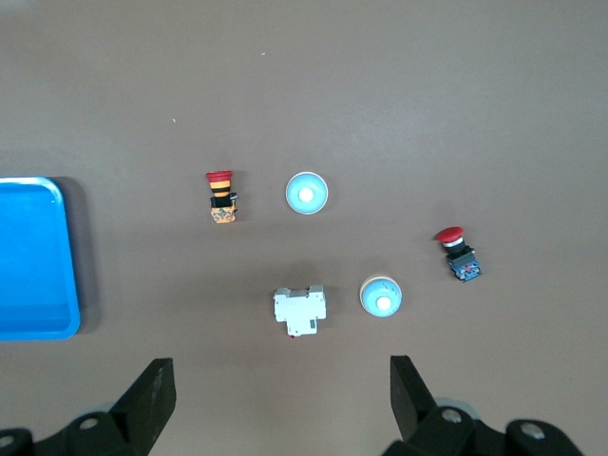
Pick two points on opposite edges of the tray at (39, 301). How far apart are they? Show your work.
Actual size ≈ 26.4 cm
Opposite edges: (39, 178), (39, 339)
Size in pixels = 339 - 178 = 161 px
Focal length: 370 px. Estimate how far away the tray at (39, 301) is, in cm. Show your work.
Distance from the camera = focal length · actual size / size in pixels = 370 · 26.4 / 161 = 60.7 cm
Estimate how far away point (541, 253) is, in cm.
55.9
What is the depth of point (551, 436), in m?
0.093
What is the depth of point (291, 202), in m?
0.544
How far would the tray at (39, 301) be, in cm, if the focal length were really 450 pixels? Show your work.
Distance from the camera = focal length · actual size / size in pixels = 450 · 26.4 / 161 = 73.8 cm
